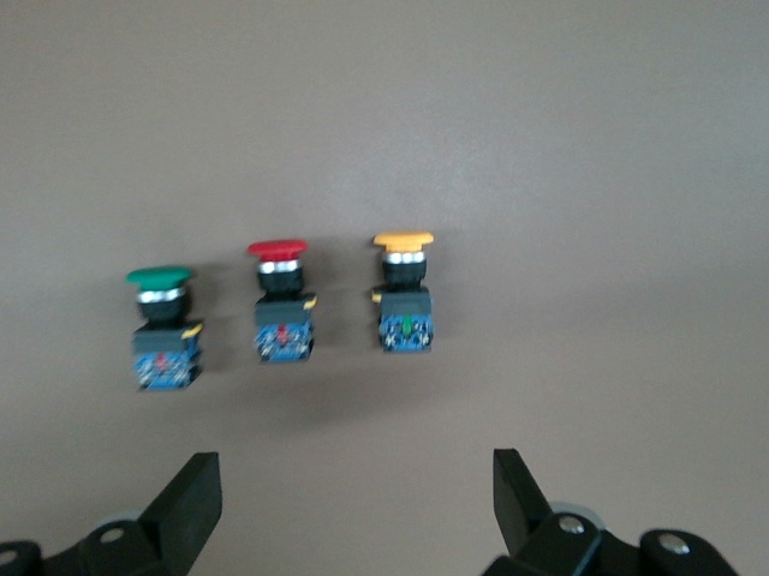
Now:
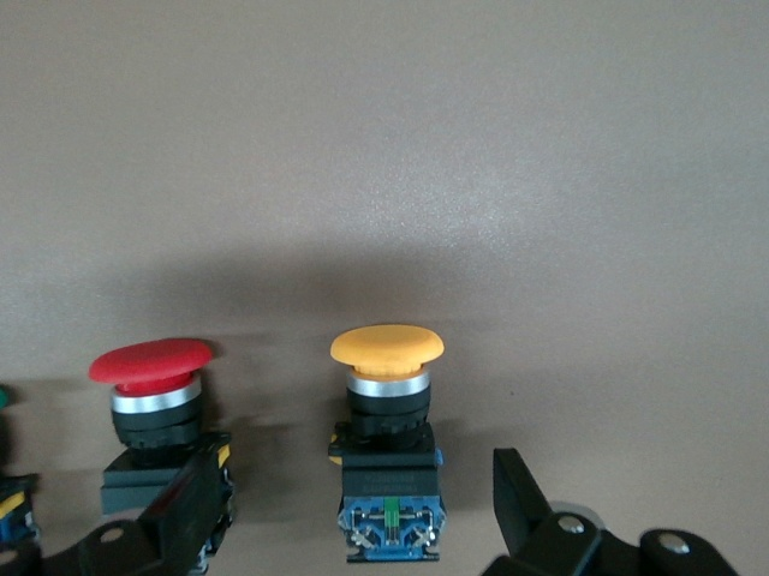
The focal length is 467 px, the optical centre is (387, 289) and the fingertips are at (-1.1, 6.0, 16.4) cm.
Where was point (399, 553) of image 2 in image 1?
[410, 348]
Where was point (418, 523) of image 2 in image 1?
[420, 331]
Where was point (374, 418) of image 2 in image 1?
[397, 273]
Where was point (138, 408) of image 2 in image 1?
[273, 270]
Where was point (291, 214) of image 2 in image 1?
[348, 169]
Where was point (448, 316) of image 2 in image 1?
[435, 225]
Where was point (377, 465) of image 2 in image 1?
[399, 298]
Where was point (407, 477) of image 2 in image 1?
[415, 304]
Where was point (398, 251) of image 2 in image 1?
[408, 190]
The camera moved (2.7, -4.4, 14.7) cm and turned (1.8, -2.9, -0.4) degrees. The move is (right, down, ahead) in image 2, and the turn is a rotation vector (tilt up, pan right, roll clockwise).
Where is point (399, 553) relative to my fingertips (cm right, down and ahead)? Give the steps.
Same point in image 1: (410, 348)
Lens distortion: small
Corrected for the turn = (410, 348) rotated by (-1.8, 2.9, 0.4) degrees = (433, 363)
Shift in y = 363 - 553 = -190 px
Pixels from centre = 363 - 289 = 74 px
Depth = (focal length · move down - pixels from centre · move ahead) / shift = (467 · (-4.4) - 74 · 14.7) / (-190) = (-2054.8 - 1087.8) / (-190) = -3142.6 / (-190) = 16.5 cm
Right of the camera = (x - centre x) · depth / focal length = (399 - 387) · 16.5 / 467 = 0.4 cm
Down from the camera = (y - centre y) · depth / focal length = (553 - 289) · 16.5 / 467 = 9.3 cm
Offset = (right, down, depth) - fingertips = (0.4, 9.3, 16.5) - (-1.1, 6.0, 16.4) = (1.5, 3.3, 0.1) cm
Between the fingers? no
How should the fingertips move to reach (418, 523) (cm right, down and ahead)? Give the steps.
Same point in image 1: (420, 331)
Lens distortion: small
Corrected for the turn = (420, 331) rotated by (-1.8, 2.9, 0.4) degrees = (444, 346)
Shift in y = 346 - 523 = -177 px
Pixels from centre = 346 - 289 = 57 px
Depth = (focal length · move down - pixels from centre · move ahead) / shift = (467 · (-4.4) - 57 · 14.7) / (-177) = (-2054.8 - 837.9) / (-177) = -2892.7 / (-177) = 16.3 cm
Right of the camera = (x - centre x) · depth / focal length = (418 - 387) · 16.3 / 467 = 1.1 cm
Down from the camera = (y - centre y) · depth / focal length = (523 - 289) · 16.3 / 467 = 8.2 cm
Offset = (right, down, depth) - fingertips = (1.1, 8.2, 16.3) - (-1.1, 6.0, 16.4) = (2.2, 2.2, -0.1) cm
Between the fingers? no
